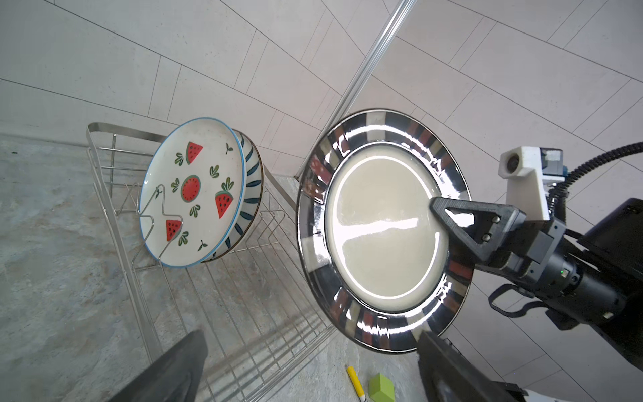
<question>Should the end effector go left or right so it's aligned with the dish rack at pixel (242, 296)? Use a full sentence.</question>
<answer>Relative to the end effector, the dish rack falls on the left.</answer>
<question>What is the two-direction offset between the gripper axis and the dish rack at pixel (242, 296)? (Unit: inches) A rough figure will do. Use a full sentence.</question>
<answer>The sideways and vertical offset from the gripper's axis to the dish rack at pixel (242, 296) is 4 in left and 8 in down.</answer>
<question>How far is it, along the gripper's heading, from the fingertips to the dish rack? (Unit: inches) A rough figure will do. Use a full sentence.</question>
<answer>In the pointing direction, the distance still to close between the jaws and the dish rack is 9 in.</answer>
